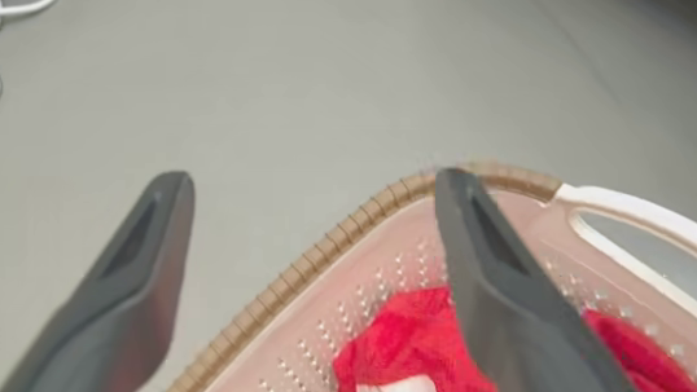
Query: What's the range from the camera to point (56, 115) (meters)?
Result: 0.509 m
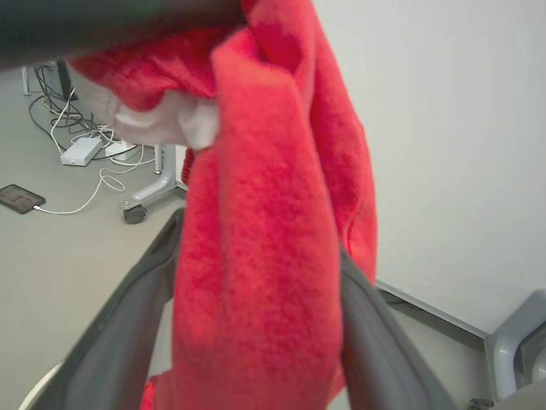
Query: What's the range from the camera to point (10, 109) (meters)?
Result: 1.300 m
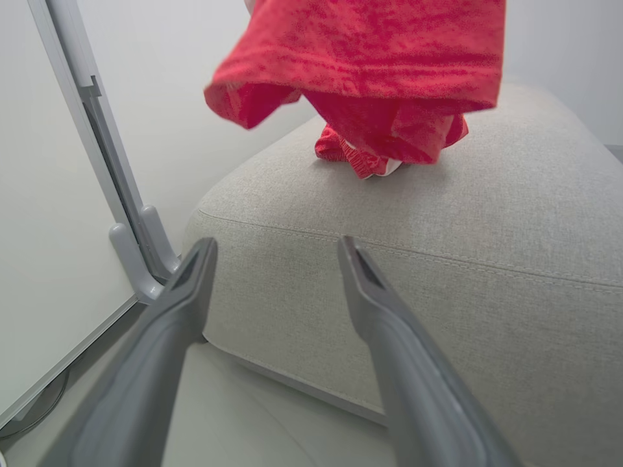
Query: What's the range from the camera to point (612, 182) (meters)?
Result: 0.338 m
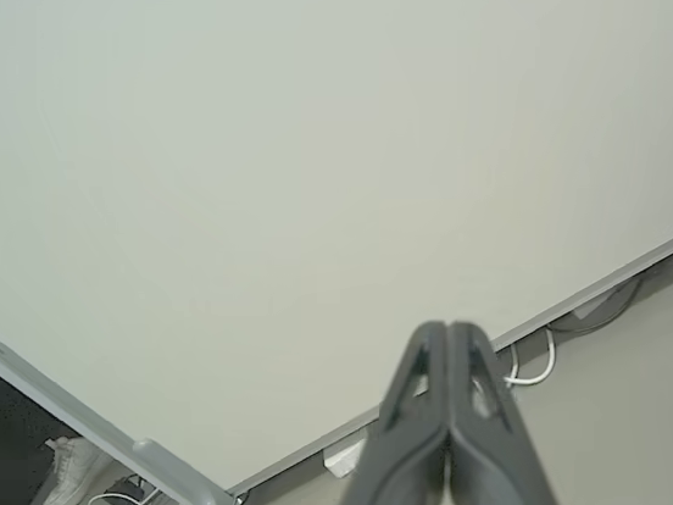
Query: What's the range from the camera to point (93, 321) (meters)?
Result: 0.878 m
